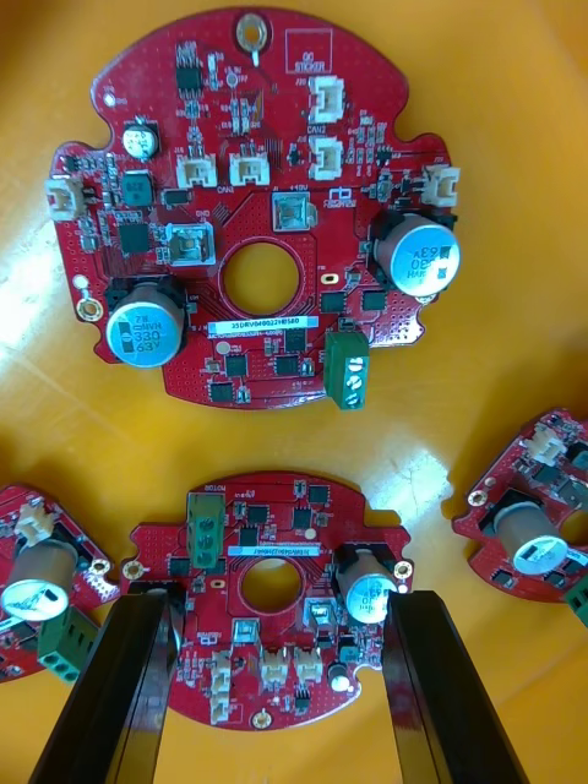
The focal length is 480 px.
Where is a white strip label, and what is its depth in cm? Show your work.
Location: (262, 325)
Edge pixels: (208, 330), (318, 321)
Size in pixels = √((318 − 208)² + (330 − 321)²) = 110 px
True size ≈ 2.8 cm
Depth = focal length × true size ÷ size in pixels = 480 × 2.8 ÷ 110 = 12.2 cm
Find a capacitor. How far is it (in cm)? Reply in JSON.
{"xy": [143, 332], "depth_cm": 10.3}
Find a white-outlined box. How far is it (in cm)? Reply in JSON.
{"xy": [310, 53], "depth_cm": 9.6}
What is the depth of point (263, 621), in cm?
15.0
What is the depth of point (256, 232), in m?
0.111
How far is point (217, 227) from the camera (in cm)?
11.0
